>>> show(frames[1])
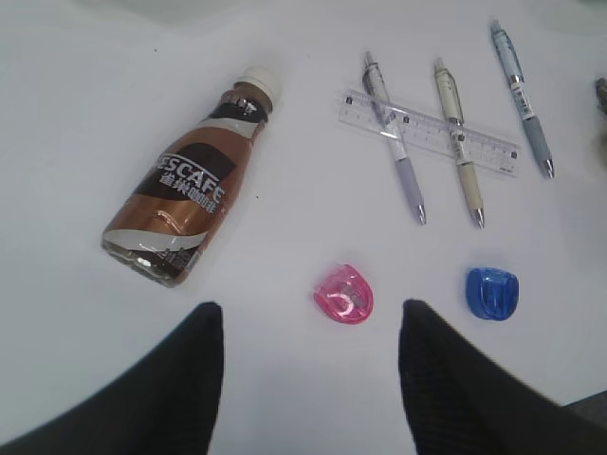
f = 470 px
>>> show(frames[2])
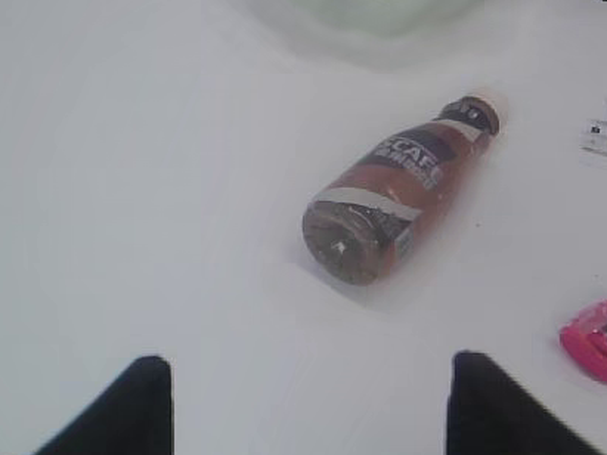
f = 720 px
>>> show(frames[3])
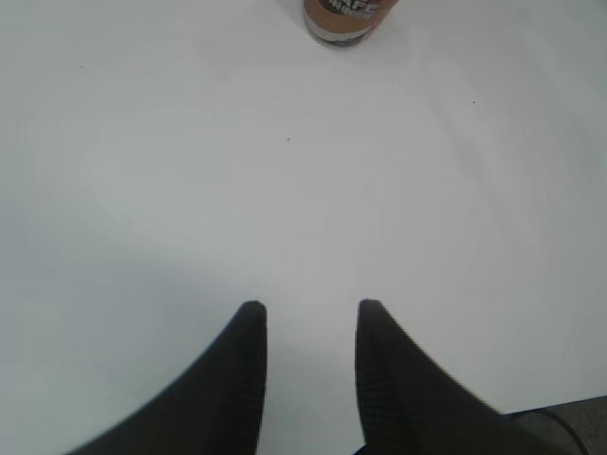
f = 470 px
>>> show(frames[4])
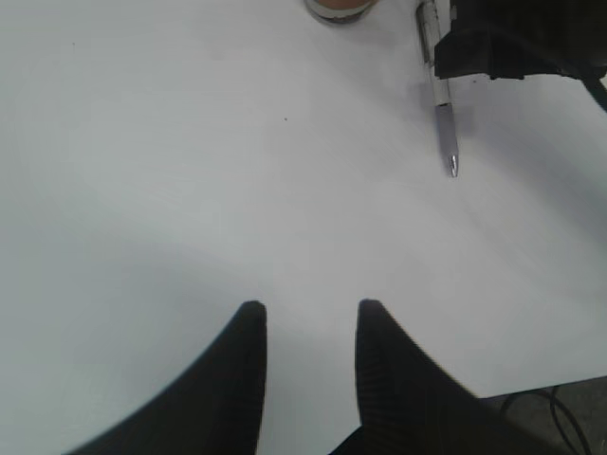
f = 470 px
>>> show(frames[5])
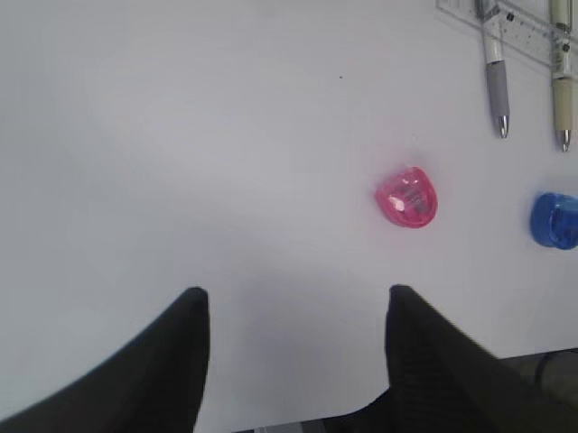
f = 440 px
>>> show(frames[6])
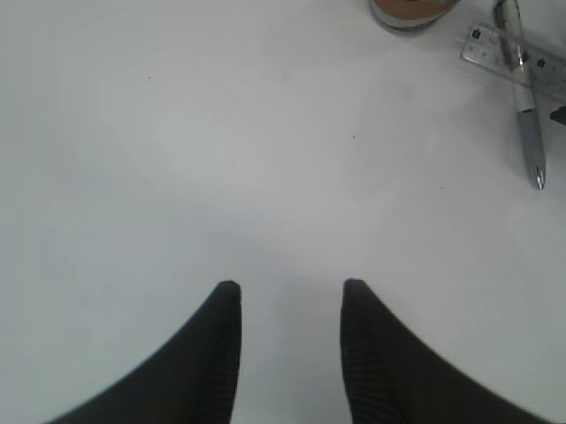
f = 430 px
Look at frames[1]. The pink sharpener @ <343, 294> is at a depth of 0.34 metres.
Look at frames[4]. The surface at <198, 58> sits 0.32 metres from the camera.
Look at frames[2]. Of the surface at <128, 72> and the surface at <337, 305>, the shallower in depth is the surface at <337, 305>.
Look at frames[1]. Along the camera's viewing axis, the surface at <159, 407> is 0.07 metres out.
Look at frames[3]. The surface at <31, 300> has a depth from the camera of 0.29 metres.
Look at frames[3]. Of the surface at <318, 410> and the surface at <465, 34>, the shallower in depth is the surface at <318, 410>.
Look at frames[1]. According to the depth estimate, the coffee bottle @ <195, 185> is 0.29 metres from the camera.
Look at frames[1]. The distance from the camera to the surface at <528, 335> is 0.39 metres.
